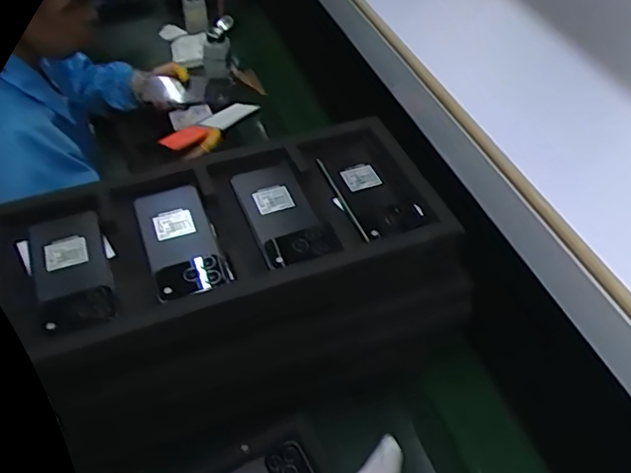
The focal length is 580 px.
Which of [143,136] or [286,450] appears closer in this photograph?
[286,450]

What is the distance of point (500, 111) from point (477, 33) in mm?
160

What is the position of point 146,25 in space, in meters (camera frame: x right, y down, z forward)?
(-0.387, -0.484, 1.320)

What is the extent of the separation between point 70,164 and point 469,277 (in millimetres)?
565

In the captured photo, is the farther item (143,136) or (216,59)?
(216,59)

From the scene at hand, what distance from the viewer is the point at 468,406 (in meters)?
0.801

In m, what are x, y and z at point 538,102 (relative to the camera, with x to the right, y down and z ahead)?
(0.422, -0.253, 1.093)

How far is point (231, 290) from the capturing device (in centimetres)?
56.3

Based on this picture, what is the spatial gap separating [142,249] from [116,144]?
465 millimetres

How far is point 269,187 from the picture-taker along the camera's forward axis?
67.4cm

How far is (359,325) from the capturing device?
0.692 m

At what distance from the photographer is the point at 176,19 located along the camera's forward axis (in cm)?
128.4

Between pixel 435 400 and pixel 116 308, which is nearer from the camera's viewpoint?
pixel 116 308

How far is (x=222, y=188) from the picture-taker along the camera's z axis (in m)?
0.665

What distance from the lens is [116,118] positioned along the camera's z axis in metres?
1.037

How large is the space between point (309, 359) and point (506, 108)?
73.2cm

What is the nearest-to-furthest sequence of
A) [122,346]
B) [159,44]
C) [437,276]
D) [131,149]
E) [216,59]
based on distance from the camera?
[122,346] < [437,276] < [131,149] < [216,59] < [159,44]

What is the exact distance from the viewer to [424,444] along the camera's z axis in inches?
32.68

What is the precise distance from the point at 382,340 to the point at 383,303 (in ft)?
0.236

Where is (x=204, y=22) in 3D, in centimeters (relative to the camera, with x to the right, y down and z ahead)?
(-24.5, -47.4, 127.7)

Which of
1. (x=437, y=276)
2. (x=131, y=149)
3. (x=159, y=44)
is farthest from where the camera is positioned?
(x=159, y=44)

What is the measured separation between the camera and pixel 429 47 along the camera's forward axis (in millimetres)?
1121

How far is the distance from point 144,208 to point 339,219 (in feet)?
0.718
